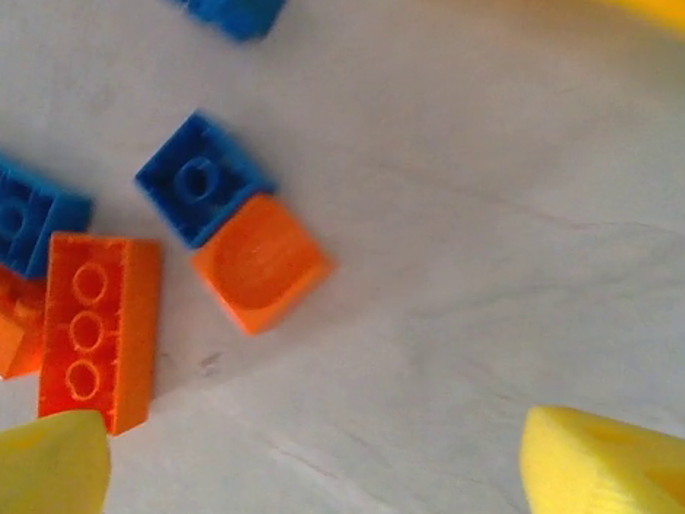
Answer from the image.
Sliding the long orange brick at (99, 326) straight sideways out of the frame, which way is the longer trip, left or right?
right
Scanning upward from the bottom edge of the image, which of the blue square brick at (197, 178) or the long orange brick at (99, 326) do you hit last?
the blue square brick
